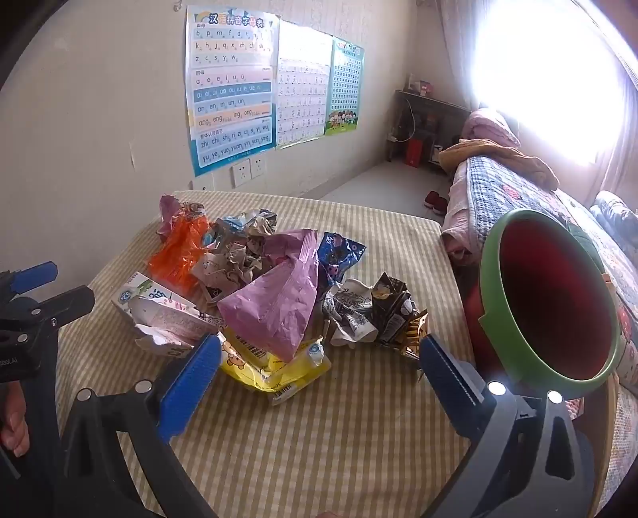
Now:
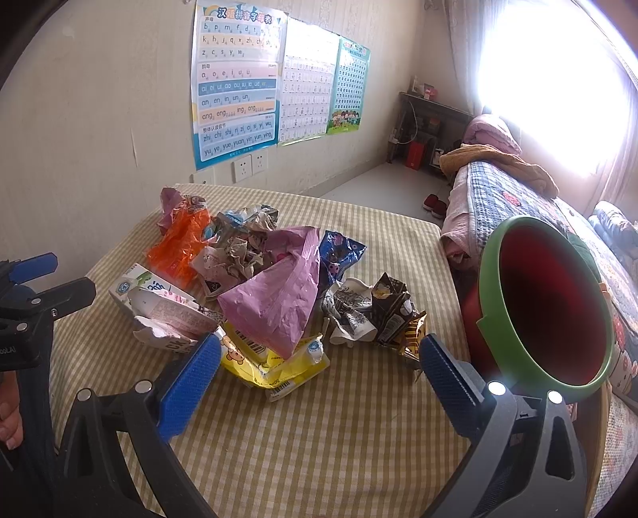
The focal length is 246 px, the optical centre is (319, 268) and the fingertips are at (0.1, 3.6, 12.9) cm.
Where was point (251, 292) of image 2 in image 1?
[249, 297]
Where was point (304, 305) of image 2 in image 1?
[303, 308]
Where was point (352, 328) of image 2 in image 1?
[352, 329]
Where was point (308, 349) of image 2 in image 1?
[308, 352]
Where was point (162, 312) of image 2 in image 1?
[162, 320]
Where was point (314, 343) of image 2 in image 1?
[315, 346]
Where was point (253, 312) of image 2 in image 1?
[253, 317]
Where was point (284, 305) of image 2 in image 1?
[283, 309]
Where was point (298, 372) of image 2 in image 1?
[299, 375]
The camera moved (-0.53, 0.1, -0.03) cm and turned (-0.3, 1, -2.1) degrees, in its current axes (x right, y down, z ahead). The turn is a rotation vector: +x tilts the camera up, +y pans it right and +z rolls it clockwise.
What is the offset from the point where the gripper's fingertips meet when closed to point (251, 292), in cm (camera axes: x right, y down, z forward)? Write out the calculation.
In image 1: (249, 297)
Lens distortion: small
Without the rotation = (249, 297) rotated by (0.3, -1, 2.1) degrees = (243, 293)
Shift in x = 243 - 251 = -8 px, too small to triangulate
Depth: about 19.4 cm
Right of the camera: about -5.6 cm
Down from the camera: about 1.9 cm
From the fingertips = (right, down, depth) - fingertips = (-5.6, 1.9, 19.4) - (0.1, 3.6, 12.9) = (-5.7, -1.7, 6.5) cm
Would closing now pinch that exact spot? no
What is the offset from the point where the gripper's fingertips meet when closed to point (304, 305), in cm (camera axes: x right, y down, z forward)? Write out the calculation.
In image 1: (303, 308)
Lens distortion: small
Without the rotation = (303, 308) rotated by (0.3, -1, 2.1) degrees = (297, 306)
Shift in x = 297 - 304 = -7 px, too small to triangulate
Depth: about 20.2 cm
Right of the camera = (x - centre x) * depth / focal length = (304 - 319) * 20.2 / 246 = -1.2 cm
Down from the camera = (y - centre y) * depth / focal length = (305 - 268) * 20.2 / 246 = 3.0 cm
From the fingertips = (right, down, depth) - fingertips = (-1.2, 3.0, 20.2) - (0.1, 3.6, 12.9) = (-1.3, -0.6, 7.3) cm
Would closing now pinch that exact spot? no
